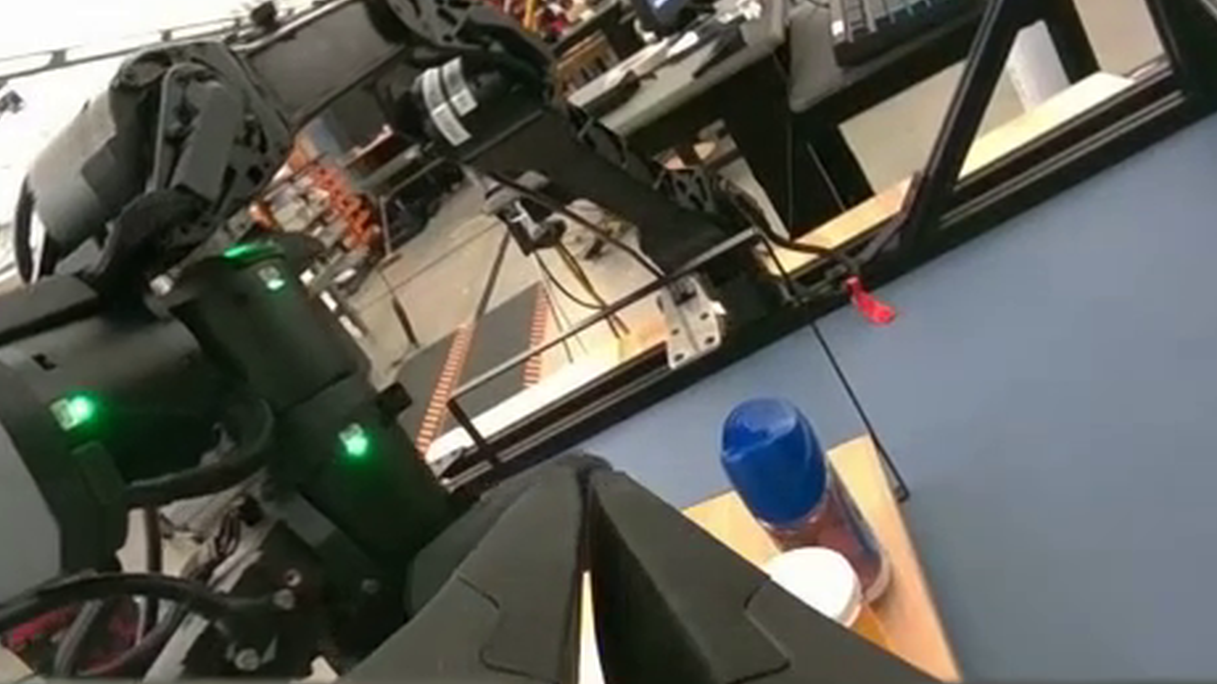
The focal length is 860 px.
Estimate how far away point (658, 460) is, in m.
0.687
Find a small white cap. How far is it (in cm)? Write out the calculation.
Pixel: (811, 571)
Edges: (783, 552), (860, 604)
Span in the image = √((860 − 783)² + (604 − 552)²) = 93 px
Physical span ≈ 3.7 cm
Distance = focal length × physical span / span in the image = 860 × 3.7 / 93 = 34.2 cm
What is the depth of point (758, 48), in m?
1.044
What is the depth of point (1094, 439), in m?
0.450
